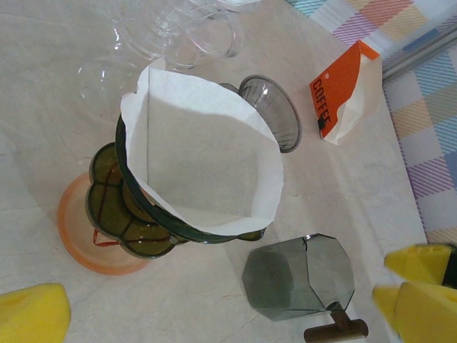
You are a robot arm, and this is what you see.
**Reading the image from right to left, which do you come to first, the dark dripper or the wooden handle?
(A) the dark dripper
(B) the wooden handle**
B

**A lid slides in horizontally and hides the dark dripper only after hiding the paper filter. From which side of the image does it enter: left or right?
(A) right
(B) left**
A

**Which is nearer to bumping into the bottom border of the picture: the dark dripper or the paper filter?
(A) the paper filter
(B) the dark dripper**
B

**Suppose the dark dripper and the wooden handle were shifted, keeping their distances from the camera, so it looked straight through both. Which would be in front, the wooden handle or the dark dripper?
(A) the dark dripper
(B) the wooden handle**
A

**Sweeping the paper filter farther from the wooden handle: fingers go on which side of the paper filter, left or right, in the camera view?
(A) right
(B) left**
A

